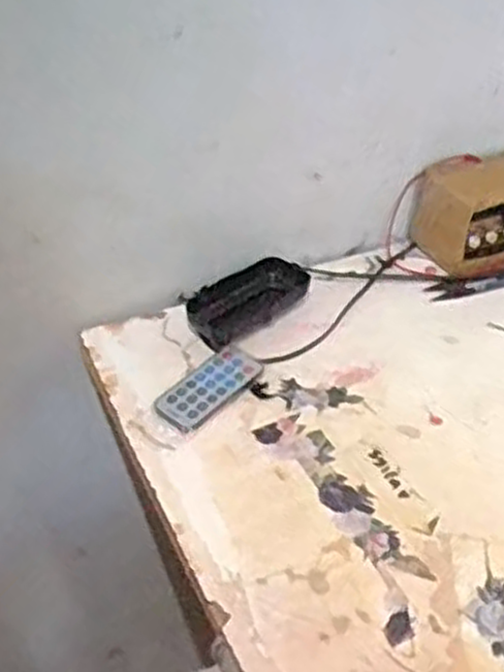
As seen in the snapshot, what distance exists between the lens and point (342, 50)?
617 mm

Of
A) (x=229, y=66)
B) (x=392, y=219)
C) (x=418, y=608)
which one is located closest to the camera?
(x=418, y=608)

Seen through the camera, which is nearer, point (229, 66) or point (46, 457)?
point (229, 66)

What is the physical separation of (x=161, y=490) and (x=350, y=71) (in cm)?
34.5

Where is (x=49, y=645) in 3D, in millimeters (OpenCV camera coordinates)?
(-217, 331, 896)

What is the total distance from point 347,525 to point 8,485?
351 mm

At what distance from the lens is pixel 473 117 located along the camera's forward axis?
710mm

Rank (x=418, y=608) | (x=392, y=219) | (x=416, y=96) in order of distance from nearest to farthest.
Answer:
(x=418, y=608) → (x=416, y=96) → (x=392, y=219)

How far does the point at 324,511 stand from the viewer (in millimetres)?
532

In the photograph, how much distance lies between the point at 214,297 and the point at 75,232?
123mm

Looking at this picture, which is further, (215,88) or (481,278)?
(481,278)

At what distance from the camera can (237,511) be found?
53.7cm

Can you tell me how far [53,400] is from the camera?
70.7cm

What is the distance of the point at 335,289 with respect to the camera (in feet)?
2.29

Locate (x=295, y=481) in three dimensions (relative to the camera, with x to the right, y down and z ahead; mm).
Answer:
(29, 96, 552)

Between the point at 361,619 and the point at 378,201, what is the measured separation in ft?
1.22

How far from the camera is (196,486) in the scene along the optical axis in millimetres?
553

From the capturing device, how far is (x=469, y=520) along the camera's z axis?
0.53 m

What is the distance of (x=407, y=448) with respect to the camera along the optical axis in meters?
0.57

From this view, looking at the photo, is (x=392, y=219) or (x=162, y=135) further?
(x=392, y=219)

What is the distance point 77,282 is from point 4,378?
10.5cm

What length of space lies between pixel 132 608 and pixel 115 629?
32mm
